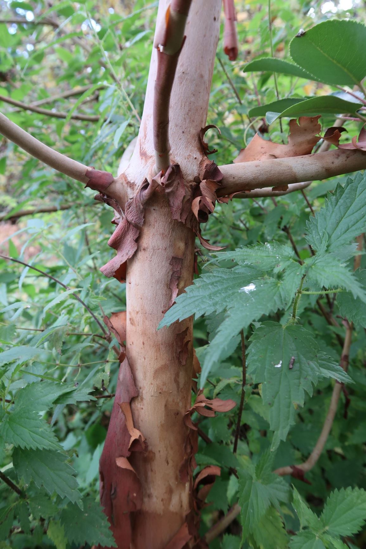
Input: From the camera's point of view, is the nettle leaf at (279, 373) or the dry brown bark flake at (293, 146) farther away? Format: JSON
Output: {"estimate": "dry brown bark flake"}
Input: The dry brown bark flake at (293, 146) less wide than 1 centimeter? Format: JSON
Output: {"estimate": false}
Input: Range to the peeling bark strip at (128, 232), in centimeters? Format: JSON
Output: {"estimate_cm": 34.2}
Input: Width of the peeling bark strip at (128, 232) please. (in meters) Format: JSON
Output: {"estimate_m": 0.025}
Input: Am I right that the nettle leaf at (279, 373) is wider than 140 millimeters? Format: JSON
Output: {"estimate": false}
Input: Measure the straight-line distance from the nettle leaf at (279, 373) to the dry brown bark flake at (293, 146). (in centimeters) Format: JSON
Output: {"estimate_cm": 20.9}
